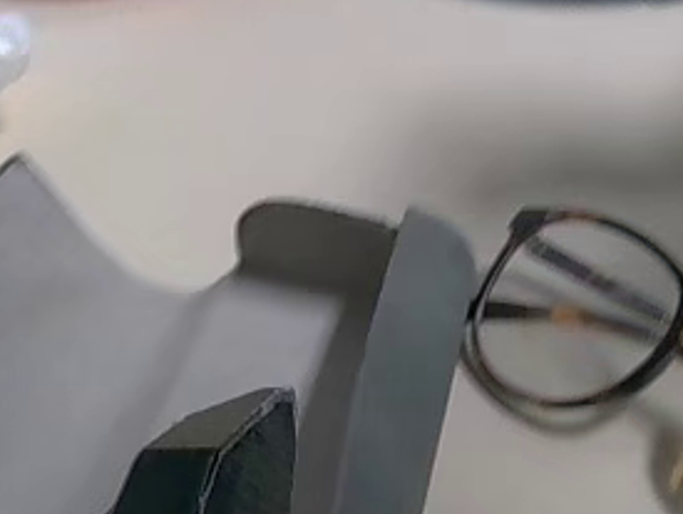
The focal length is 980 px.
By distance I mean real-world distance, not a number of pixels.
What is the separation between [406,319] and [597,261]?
0.077m

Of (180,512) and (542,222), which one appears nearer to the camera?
(180,512)

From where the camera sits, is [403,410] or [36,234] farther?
[36,234]

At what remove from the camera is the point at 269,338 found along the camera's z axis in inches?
9.35

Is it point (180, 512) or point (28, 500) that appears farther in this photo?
point (28, 500)

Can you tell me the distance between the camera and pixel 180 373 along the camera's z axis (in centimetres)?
23.0

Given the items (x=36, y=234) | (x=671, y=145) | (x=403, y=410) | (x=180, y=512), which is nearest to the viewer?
(x=180, y=512)

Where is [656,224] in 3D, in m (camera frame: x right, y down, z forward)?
(0.087, -0.009, 0.267)

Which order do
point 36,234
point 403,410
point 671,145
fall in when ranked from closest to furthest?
point 403,410, point 36,234, point 671,145

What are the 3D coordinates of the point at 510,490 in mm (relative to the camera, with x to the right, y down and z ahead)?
(34, 47, 194)

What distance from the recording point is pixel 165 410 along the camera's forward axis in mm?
220

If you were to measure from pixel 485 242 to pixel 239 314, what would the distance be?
6.9 centimetres

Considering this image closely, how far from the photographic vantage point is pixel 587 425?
20.8 cm

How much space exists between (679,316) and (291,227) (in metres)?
0.095

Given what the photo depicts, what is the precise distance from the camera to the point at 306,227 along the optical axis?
237 millimetres

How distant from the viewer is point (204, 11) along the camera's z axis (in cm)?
41.8

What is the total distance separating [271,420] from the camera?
0.097 meters

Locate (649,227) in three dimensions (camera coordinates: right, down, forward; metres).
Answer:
(0.085, -0.008, 0.266)

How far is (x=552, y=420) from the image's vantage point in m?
0.209

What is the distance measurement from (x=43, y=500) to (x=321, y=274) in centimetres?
8.5

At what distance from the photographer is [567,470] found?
197mm

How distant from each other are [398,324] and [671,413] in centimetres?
6.5

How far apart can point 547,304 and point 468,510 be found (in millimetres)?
69
